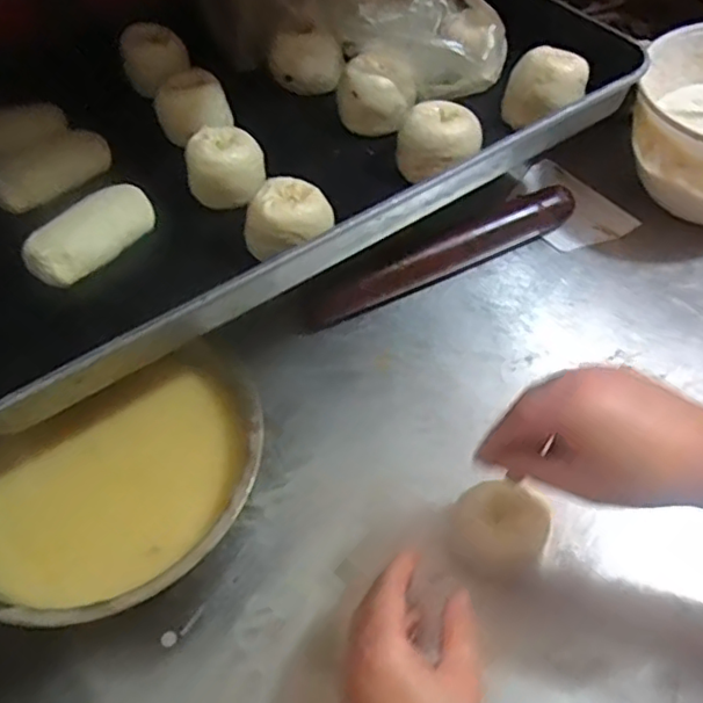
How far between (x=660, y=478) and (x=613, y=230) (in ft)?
1.216

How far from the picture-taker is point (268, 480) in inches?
20.71

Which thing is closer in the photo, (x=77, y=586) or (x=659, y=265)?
(x=77, y=586)

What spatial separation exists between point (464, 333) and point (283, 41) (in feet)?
1.014

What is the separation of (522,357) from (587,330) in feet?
0.215

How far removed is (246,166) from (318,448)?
8.90 inches

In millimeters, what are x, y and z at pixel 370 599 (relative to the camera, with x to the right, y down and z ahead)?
(11, 140, 388)

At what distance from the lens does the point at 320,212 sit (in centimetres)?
49.4

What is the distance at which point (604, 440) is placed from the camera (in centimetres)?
35.3

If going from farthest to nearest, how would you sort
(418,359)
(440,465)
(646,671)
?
(418,359)
(440,465)
(646,671)

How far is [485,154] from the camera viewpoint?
510mm

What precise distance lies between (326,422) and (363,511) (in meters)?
0.078

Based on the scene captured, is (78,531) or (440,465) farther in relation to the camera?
(440,465)

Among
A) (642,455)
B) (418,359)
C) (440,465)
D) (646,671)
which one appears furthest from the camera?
(418,359)

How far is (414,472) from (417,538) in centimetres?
5.2

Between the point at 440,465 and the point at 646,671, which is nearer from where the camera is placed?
the point at 646,671

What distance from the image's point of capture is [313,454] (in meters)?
0.535

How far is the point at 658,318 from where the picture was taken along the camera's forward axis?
1.939ft

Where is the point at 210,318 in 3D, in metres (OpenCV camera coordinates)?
(-0.097, -0.023, 0.476)

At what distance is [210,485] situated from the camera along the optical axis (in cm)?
47.8

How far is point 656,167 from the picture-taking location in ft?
2.011

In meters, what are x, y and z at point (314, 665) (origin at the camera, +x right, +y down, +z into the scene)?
(-0.023, 0.201, 0.441)

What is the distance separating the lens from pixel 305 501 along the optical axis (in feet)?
1.693
